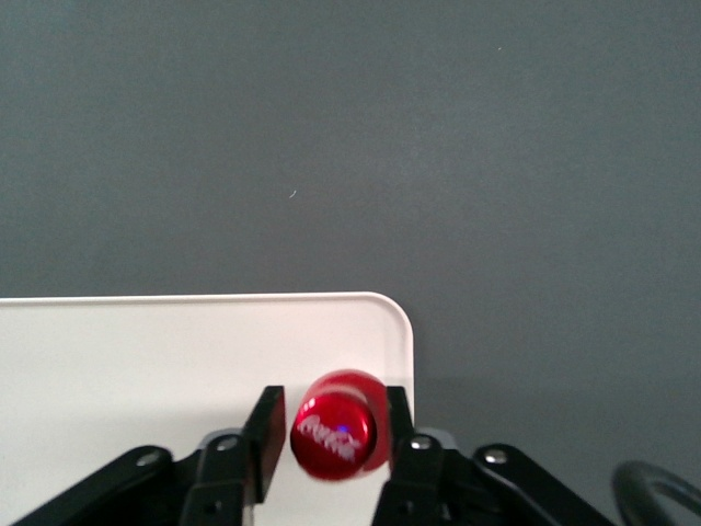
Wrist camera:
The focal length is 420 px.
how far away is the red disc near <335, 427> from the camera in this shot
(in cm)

14.6 cm.

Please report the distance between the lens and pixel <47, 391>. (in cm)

30.5 cm.

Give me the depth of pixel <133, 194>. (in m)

0.316 m.

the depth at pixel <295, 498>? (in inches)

12.2 in.

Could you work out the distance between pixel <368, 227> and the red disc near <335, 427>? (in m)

0.196 m.

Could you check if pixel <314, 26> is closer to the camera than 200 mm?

No.

